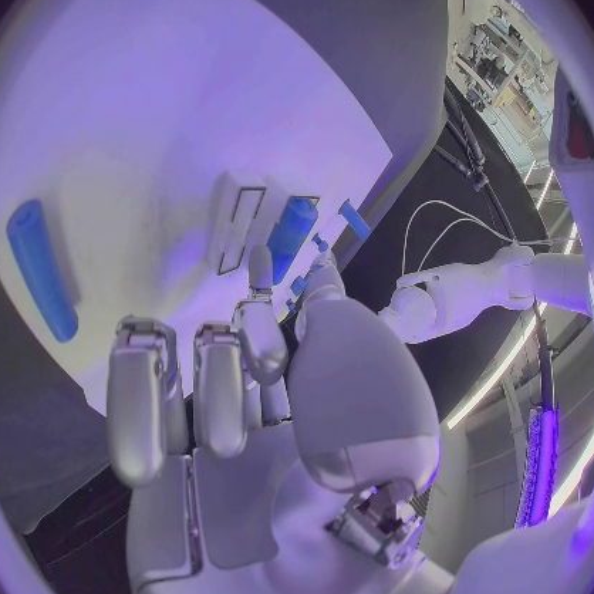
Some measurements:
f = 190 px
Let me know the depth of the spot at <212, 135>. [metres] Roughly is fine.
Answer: Approximately 0.07 m.
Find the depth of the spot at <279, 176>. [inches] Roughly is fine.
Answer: Approximately 5 in.
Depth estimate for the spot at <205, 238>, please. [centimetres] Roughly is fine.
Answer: Approximately 10 cm.
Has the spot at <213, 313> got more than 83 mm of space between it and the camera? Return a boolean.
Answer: True
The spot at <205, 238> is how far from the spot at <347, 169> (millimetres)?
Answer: Approximately 149 mm.
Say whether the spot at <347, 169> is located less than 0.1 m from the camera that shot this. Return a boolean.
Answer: False
